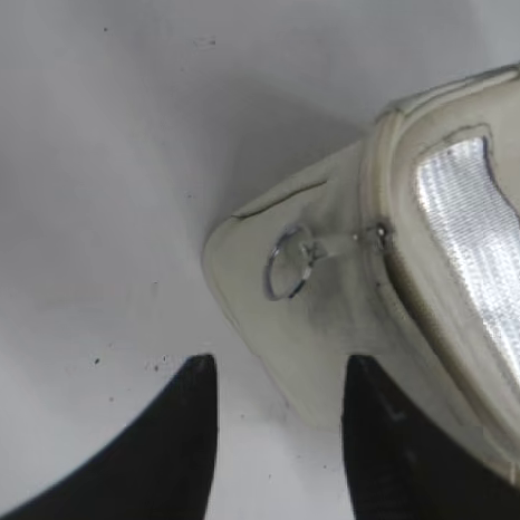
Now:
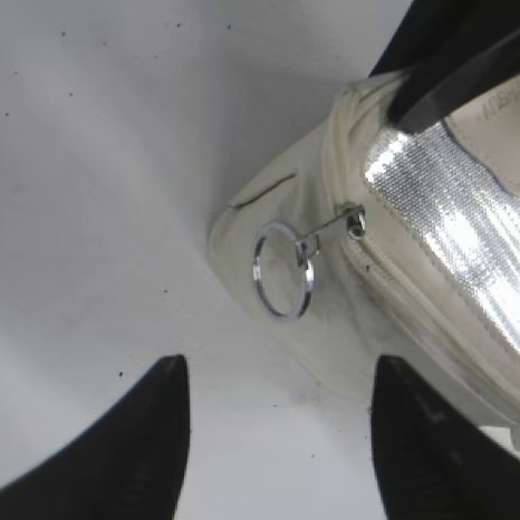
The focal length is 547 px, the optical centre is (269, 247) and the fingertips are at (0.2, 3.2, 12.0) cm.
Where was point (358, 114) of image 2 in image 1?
[406, 130]
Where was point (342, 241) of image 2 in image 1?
[364, 254]
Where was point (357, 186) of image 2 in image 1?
[395, 199]
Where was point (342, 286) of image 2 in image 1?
[346, 299]
